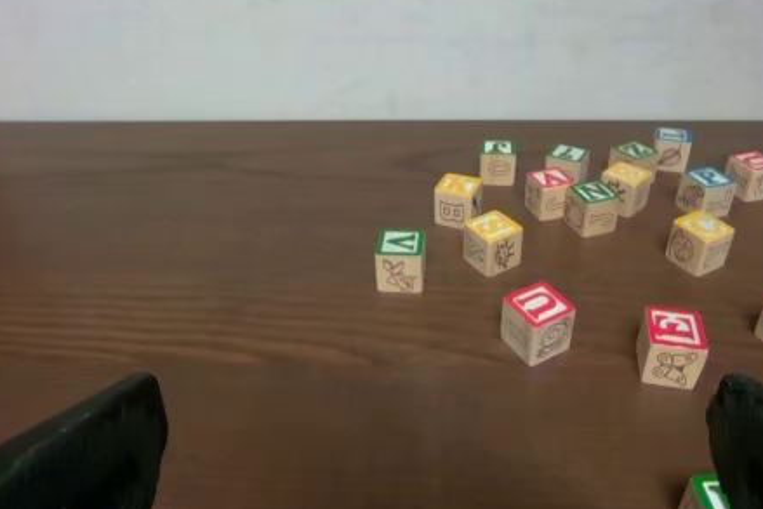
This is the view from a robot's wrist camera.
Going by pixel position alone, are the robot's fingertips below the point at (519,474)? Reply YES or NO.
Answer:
NO
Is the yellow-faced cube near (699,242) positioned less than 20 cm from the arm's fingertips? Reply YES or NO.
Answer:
NO
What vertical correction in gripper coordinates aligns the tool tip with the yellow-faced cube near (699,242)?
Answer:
11.2 cm down
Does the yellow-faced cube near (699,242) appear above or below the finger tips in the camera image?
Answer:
above
